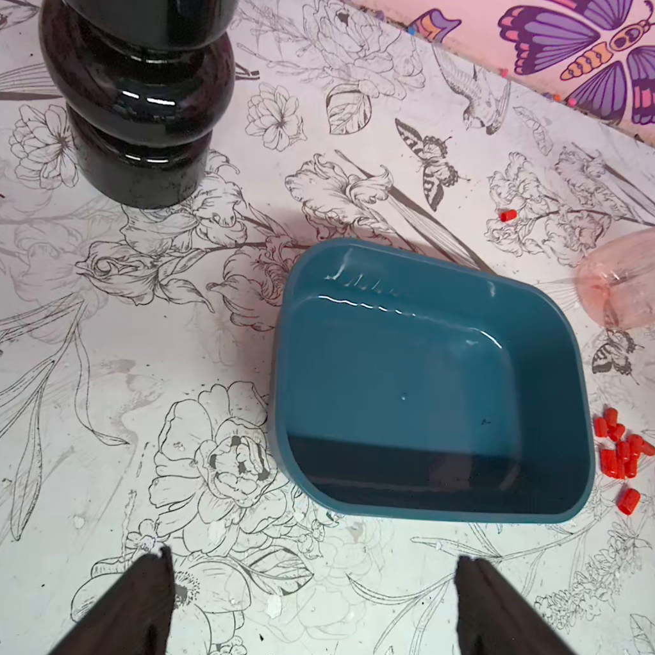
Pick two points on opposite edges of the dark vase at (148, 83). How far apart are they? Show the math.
Actual size ≈ 9.3 cm
Edges: (55, 83), (232, 83)
Size in pixels = 232 − 55 = 177 px
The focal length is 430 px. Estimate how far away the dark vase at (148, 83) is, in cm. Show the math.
Depth = focal length × actual size ÷ size in pixels = 430 × 9.3 ÷ 177 = 22.6 cm
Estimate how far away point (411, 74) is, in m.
0.464
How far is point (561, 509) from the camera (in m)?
0.300
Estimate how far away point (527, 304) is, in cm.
35.3
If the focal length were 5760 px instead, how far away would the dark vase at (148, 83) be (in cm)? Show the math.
Depth = focal length × actual size ÷ size in pixels = 5760 × 9.3 ÷ 177 = 302.6 cm
